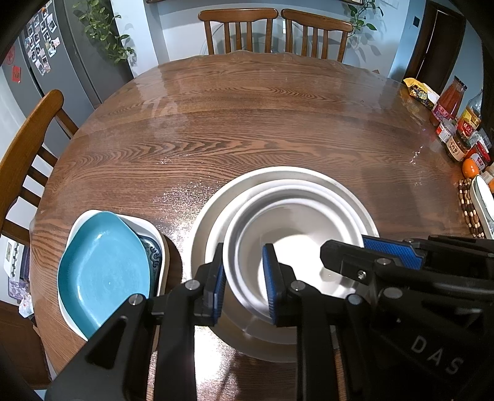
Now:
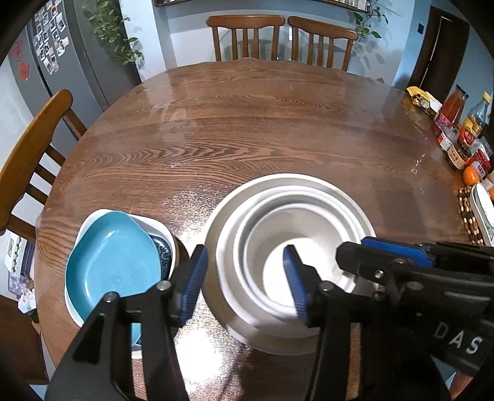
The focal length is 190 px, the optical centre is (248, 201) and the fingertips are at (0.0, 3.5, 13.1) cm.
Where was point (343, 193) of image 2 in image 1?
[342, 187]
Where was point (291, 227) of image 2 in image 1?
[288, 223]
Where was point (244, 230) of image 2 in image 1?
[236, 227]
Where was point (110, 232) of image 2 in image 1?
[100, 233]
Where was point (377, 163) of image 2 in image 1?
[376, 154]
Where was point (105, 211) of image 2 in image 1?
[94, 212]
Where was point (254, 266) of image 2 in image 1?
[248, 264]
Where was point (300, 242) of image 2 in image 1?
[295, 240]
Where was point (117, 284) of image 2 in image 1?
[109, 287]
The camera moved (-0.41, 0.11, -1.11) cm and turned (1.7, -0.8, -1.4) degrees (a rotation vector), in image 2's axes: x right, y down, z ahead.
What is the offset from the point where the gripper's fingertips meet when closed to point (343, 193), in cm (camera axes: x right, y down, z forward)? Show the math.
In image 1: (342, 187)
Lens distortion: small
With the camera's turn undone = (342, 187) rotated by (-1.7, 0.8, 1.4) degrees = (345, 195)
Disparity in x = 345 - 343 = 2 px, too small to triangulate
Depth: about 14.4 cm
Right of the camera: about 8.0 cm
Down from the camera: about -0.7 cm
From the fingertips = (right, down, depth) - fingertips = (8.0, -0.7, 14.4) - (0.0, 3.5, 13.1) = (8.0, -4.2, 1.3) cm
If I closed now, would that point be between the fingertips? no
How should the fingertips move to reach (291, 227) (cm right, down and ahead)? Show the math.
In image 1: (288, 223)
Lens distortion: small
With the camera's turn undone = (288, 223) rotated by (-1.7, 0.8, 1.4) degrees = (290, 230)
Disparity in y = 230 - 227 = 3 px, too small to triangulate
Depth: about 14.7 cm
Right of the camera: about 3.5 cm
Down from the camera: about 2.0 cm
From the fingertips = (right, down, depth) - fingertips = (3.5, 2.0, 14.7) - (0.0, 3.5, 13.1) = (3.5, -1.5, 1.6) cm
If I closed now, would that point be between the fingertips? no
